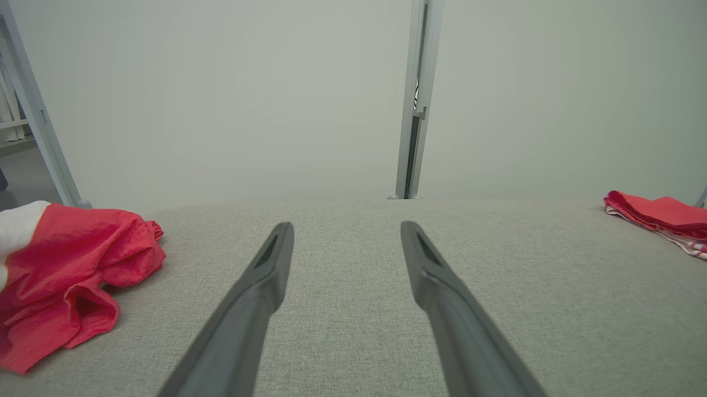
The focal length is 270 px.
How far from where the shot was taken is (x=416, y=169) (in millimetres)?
804

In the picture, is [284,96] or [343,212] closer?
[343,212]

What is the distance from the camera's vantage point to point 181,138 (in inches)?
28.58

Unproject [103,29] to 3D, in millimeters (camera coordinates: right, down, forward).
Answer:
(-597, -435, 599)

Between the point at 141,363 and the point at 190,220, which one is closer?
the point at 141,363

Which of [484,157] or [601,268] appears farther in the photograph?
[484,157]

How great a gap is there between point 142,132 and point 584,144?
4.165 feet

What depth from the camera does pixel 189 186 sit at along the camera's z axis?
78.6 centimetres

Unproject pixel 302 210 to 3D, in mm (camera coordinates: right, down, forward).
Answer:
(-83, 1, 451)

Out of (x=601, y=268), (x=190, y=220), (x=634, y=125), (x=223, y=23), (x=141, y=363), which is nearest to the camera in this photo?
(x=141, y=363)

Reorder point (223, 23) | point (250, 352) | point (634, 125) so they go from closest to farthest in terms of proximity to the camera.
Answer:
point (250, 352)
point (223, 23)
point (634, 125)

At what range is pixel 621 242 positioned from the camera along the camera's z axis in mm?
362

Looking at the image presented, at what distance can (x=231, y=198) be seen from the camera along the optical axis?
812 mm

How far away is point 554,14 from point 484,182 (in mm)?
458

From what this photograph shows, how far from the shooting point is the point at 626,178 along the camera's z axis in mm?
827

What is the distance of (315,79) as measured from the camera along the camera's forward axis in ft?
2.24

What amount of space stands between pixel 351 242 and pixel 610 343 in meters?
0.27

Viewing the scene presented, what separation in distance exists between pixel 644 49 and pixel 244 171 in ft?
3.80

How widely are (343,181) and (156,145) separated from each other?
1.742 ft

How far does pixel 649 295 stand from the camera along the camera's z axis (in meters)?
0.27

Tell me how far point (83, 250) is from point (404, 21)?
2.435 feet

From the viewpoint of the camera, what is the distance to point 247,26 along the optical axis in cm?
62.3

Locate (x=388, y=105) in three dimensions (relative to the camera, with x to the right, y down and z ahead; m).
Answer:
(0.096, -0.285, 0.723)
